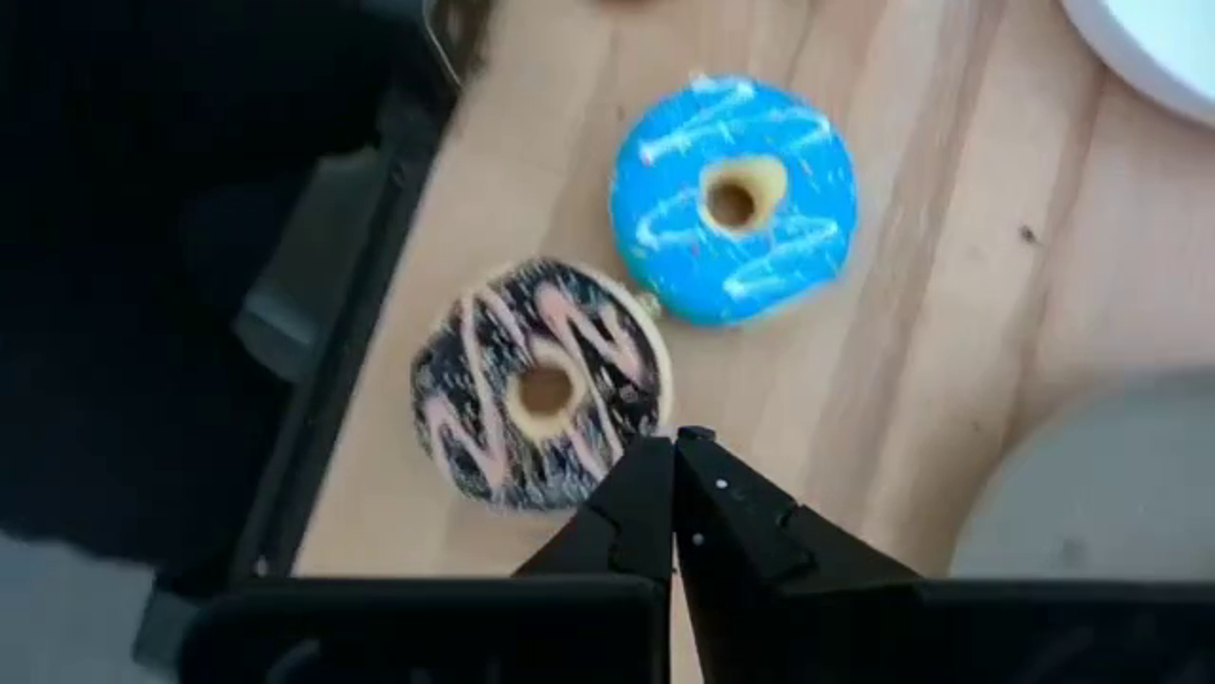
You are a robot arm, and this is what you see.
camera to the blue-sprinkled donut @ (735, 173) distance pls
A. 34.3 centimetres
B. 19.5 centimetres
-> B.
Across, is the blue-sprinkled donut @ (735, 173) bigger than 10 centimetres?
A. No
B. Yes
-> A.
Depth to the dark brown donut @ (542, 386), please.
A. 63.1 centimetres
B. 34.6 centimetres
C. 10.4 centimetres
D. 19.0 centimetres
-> D.
